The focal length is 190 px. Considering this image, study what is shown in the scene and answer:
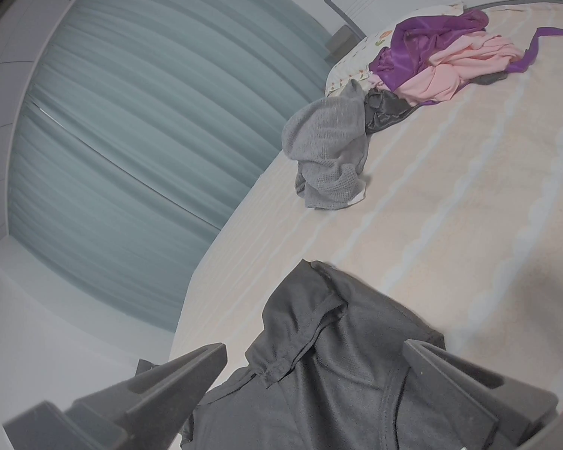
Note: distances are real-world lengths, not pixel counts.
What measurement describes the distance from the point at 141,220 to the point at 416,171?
1857 millimetres

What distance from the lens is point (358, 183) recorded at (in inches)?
10.03

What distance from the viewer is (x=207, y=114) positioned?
1.25 metres

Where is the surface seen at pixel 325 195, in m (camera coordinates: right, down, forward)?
(0.063, -0.044, 0.275)

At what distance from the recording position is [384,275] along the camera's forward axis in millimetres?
158

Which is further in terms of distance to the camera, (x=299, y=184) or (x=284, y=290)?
(x=299, y=184)

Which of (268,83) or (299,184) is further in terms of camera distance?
(268,83)

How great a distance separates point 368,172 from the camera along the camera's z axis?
0.912ft

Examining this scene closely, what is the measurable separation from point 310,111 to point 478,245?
1.081 ft

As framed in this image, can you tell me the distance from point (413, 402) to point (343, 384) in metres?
0.06

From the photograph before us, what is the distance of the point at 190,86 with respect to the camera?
1.15m

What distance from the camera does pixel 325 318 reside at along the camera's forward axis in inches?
6.96

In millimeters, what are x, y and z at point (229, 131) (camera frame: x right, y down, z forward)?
(-376, -662, 1328)

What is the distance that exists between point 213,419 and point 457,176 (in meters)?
0.49

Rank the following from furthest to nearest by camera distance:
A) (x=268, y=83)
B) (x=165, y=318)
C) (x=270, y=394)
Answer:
(x=165, y=318) → (x=268, y=83) → (x=270, y=394)

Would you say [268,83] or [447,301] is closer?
[447,301]

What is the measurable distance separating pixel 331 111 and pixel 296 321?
336 mm

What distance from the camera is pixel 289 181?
57.8 centimetres

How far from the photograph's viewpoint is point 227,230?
103.8cm

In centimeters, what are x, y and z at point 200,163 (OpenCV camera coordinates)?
(-60.2, -45.6, 138.8)

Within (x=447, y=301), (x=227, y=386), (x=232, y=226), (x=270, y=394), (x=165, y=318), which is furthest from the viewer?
(x=165, y=318)

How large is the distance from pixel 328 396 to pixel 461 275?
5.90 inches

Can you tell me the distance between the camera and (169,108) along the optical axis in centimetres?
118.7
